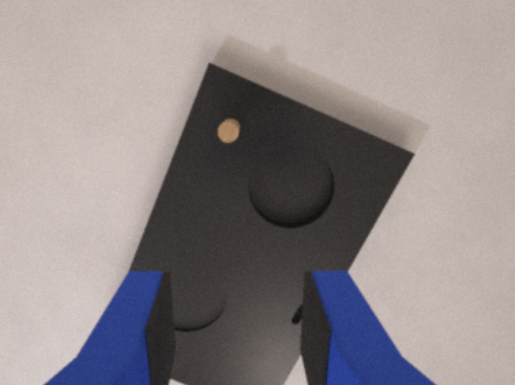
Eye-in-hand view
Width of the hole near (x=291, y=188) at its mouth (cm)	4.8
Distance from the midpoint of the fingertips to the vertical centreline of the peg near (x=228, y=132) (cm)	3.5
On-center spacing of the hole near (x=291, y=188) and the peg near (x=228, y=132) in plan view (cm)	4.7
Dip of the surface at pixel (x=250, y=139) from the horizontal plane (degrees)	0
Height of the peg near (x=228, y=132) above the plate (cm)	2.0
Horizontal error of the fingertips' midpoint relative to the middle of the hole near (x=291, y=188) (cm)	2.4
